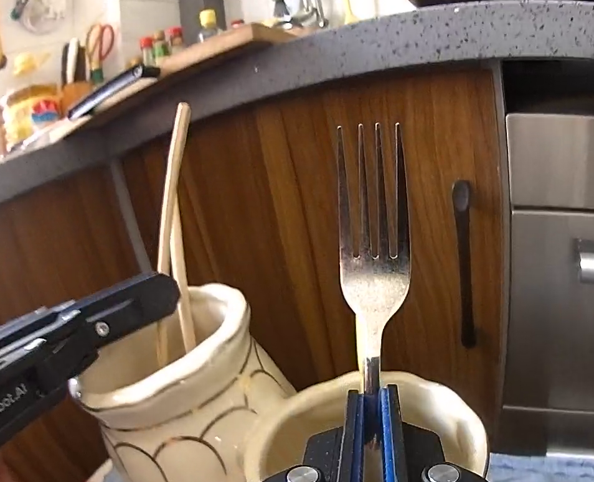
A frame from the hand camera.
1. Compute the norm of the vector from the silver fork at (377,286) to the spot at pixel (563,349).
It comes to 0.272 m.
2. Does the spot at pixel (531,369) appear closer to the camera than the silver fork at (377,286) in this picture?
no
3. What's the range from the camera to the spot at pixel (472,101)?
Approximately 0.259 m.
